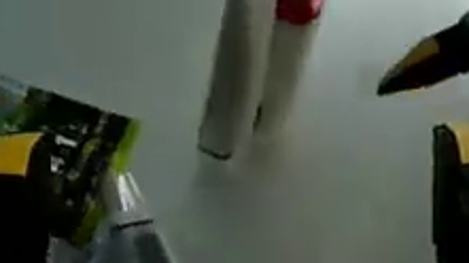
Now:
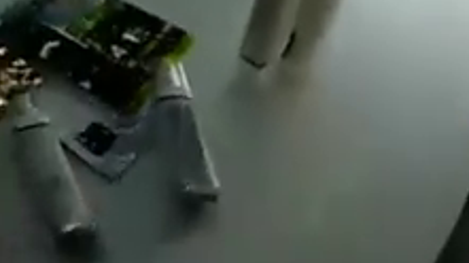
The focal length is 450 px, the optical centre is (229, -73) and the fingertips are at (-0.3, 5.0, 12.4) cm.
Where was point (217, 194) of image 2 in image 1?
out of view
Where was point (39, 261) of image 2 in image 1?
out of view
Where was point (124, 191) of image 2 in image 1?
out of view
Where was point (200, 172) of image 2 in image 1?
out of view
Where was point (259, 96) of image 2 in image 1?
[232, 183]
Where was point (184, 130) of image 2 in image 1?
out of view
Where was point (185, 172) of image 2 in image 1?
out of view
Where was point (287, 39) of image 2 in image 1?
[254, 116]
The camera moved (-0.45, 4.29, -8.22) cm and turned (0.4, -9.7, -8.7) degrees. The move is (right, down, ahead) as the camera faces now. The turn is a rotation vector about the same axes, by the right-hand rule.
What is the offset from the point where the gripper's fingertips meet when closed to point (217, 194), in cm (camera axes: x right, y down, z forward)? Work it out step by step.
In image 1: out of view, so can't triangulate
Depth: about 23.8 cm
Right of the camera: about -0.7 cm
Down from the camera: about 16.1 cm
Offset = (right, down, depth) - fingertips = (-0.7, 16.1, 23.8) - (-0.3, 5.0, 12.4) = (-0.4, 11.1, 11.4) cm
Between the fingers? no
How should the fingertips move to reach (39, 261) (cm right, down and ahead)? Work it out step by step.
In image 1: out of view, so can't triangulate
Depth: about 18.7 cm
Right of the camera: about -10.9 cm
Down from the camera: about 19.1 cm
Offset = (right, down, depth) - fingertips = (-10.9, 19.1, 18.7) - (-0.3, 5.0, 12.4) = (-10.6, 14.1, 6.3) cm
Between the fingers? no
